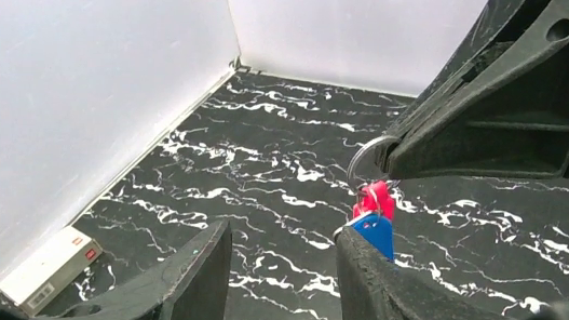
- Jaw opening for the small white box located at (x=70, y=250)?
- 2.5 inches
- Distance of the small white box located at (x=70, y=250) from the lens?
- 21.5 inches
